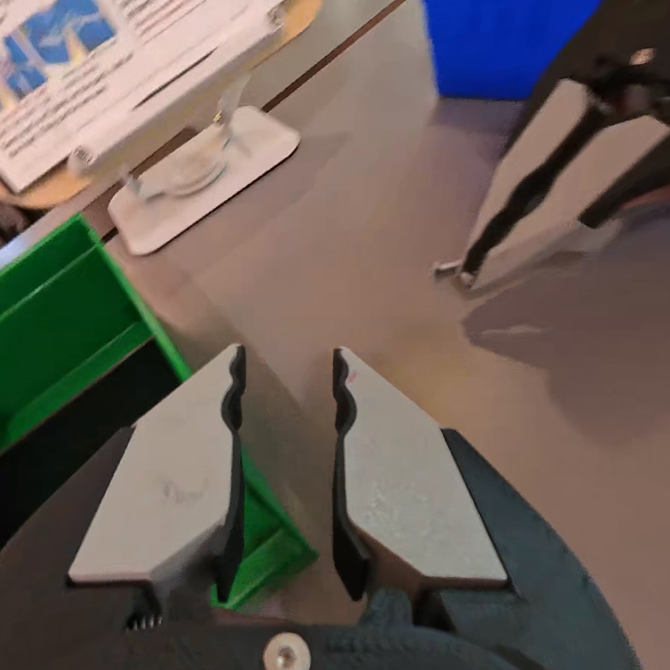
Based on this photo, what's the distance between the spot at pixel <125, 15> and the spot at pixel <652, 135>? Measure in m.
0.355
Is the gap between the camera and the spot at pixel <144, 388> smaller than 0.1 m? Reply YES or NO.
NO
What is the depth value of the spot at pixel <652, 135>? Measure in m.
0.188
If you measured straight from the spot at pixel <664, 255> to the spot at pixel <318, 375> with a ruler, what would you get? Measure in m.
0.224
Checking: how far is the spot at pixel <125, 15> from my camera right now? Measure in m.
0.317
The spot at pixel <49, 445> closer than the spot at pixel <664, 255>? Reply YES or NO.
YES
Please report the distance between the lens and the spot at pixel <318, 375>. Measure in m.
0.280
